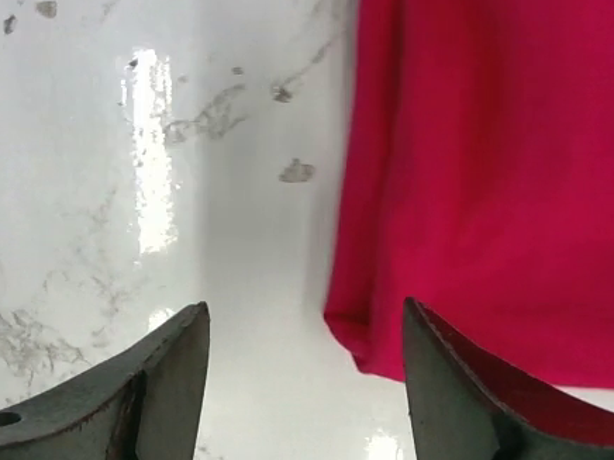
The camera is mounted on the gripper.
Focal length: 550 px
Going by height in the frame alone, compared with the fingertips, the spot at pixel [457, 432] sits lower.
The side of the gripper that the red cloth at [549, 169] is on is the right.
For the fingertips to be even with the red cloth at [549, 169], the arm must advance 0.04 meters.
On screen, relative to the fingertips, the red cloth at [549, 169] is higher.
